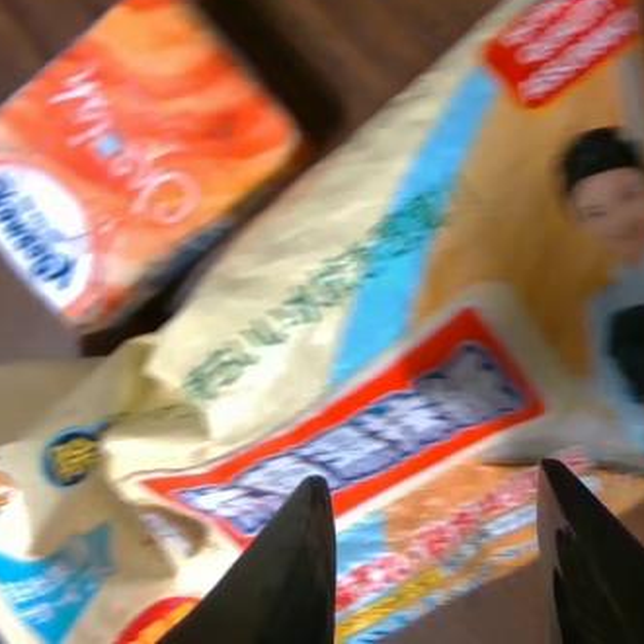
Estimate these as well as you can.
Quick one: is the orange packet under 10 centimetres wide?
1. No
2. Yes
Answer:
2.
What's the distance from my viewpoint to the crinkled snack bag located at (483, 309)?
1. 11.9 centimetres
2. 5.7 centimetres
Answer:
1.
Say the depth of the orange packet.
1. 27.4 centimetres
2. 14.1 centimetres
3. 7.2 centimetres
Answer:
2.
